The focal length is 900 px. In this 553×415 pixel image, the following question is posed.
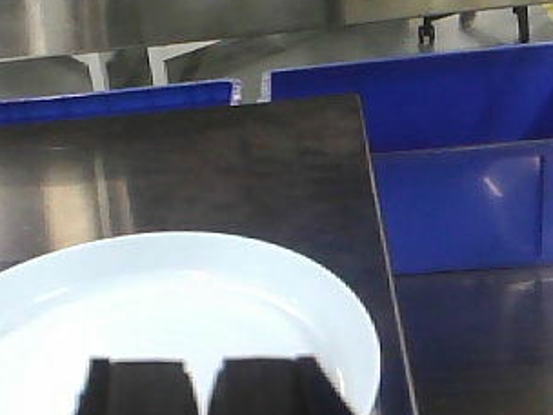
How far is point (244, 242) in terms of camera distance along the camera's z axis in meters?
0.38

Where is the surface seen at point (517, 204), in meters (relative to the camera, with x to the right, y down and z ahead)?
(0.285, -0.004, 1.116)

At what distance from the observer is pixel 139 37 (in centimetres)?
56.8

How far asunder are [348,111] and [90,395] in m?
0.47

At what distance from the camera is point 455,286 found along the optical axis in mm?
1144

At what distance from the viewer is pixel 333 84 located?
122.7cm

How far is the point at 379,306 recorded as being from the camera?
1.221 ft

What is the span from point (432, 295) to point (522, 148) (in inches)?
8.17

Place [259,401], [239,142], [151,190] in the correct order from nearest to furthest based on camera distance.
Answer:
[259,401]
[151,190]
[239,142]

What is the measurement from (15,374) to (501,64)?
102.2cm

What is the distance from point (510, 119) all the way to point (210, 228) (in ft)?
3.04

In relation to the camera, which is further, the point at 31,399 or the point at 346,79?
the point at 346,79

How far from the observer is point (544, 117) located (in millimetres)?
1294

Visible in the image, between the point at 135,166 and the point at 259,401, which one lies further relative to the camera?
the point at 135,166

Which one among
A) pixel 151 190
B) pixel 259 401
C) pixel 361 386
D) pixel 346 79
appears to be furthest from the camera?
pixel 346 79

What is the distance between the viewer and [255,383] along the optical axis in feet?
0.35

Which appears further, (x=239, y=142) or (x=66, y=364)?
(x=239, y=142)

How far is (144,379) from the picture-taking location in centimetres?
10.7

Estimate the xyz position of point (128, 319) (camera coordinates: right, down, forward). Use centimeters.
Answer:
(-6.1, 4.6, 37.2)

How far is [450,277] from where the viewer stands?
1.17m

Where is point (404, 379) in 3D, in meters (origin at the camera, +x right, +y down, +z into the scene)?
(0.045, 0.061, 0.333)

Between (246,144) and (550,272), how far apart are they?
723 mm

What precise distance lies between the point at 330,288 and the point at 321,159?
0.16 metres
